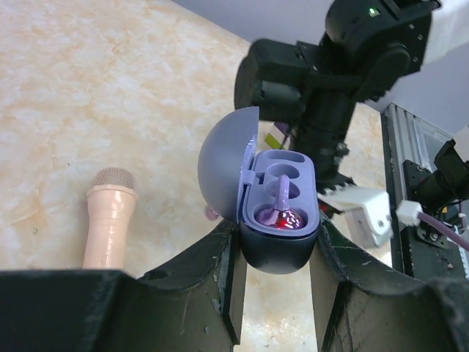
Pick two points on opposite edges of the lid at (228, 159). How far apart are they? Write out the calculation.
Physical size ≈ 2.0 cm
Opposite edges: (200, 153), (250, 165)
Size in pixels = √((250 - 200)² + (165 - 153)²) = 51 px
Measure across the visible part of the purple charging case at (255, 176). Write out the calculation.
Physical size ≈ 6.4 cm
Opposite edges: (218, 122), (310, 255)
Size in pixels = √((310 - 218)² + (255 - 122)²) = 162 px
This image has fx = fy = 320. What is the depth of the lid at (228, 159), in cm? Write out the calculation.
Depth = focal length × physical size / size in pixels = 320 × 2.0 / 51 = 12.5 cm
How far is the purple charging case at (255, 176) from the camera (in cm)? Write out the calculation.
Depth = focal length × physical size / size in pixels = 320 × 6.4 / 162 = 12.6 cm
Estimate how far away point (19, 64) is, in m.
0.417
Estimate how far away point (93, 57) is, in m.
0.480
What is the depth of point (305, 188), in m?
0.121
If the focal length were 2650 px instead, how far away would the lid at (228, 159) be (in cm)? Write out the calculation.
Depth = focal length × physical size / size in pixels = 2650 × 2.0 / 51 = 103.9 cm
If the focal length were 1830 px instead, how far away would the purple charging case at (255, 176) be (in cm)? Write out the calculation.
Depth = focal length × physical size / size in pixels = 1830 × 6.4 / 162 = 72.3 cm
